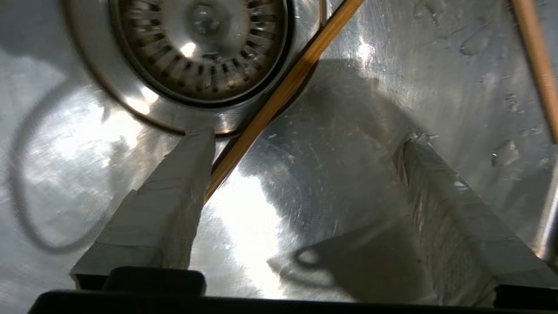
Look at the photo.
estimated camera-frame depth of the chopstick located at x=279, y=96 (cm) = 16
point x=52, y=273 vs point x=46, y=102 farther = point x=52, y=273
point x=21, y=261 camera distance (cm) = 16
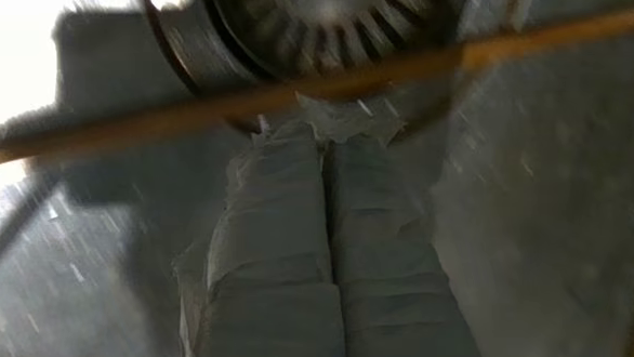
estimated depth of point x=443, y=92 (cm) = 23
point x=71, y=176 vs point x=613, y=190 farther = point x=613, y=190
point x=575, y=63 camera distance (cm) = 24
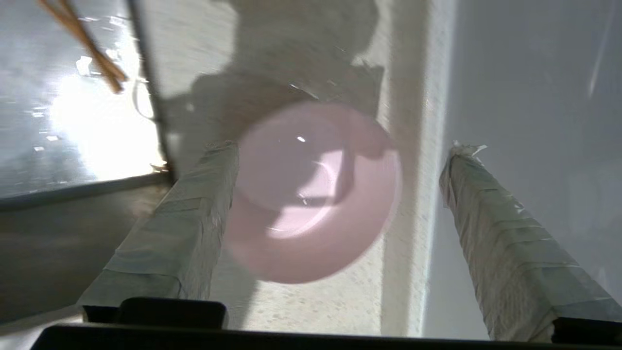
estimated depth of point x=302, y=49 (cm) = 21
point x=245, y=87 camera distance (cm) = 21
